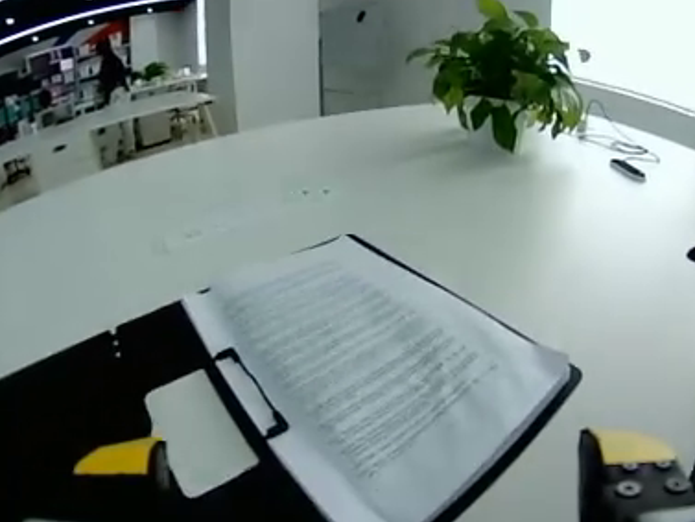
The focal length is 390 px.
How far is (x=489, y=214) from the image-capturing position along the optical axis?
0.533 meters

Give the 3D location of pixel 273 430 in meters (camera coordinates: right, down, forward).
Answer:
(-0.050, 0.112, 0.237)

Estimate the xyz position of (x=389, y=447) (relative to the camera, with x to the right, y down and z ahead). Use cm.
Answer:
(2.5, 11.7, 22.3)

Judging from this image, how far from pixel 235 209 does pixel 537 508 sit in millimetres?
541

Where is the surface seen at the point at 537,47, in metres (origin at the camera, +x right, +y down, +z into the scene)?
(0.404, -0.469, 0.677)

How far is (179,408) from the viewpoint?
259mm

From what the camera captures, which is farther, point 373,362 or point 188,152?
point 188,152

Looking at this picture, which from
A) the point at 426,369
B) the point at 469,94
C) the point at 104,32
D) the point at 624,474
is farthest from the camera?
the point at 104,32

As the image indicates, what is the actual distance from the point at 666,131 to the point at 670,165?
109.6 cm

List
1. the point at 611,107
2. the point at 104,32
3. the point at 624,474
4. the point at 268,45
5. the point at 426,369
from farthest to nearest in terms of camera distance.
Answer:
the point at 104,32, the point at 268,45, the point at 611,107, the point at 426,369, the point at 624,474

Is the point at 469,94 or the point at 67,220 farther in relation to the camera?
the point at 469,94

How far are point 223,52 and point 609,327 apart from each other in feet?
9.575

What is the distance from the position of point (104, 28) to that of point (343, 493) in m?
7.381

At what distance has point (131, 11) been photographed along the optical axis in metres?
4.884

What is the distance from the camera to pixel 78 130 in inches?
72.12

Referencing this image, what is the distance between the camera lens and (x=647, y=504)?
1.78 inches

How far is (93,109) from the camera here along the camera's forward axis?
3.289 m

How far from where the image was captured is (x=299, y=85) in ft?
9.342

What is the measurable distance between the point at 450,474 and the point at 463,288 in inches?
8.50

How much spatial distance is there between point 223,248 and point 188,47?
7.115 meters

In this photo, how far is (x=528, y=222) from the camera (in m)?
0.512

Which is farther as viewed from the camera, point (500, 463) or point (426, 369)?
point (426, 369)

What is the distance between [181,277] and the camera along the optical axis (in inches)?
16.48
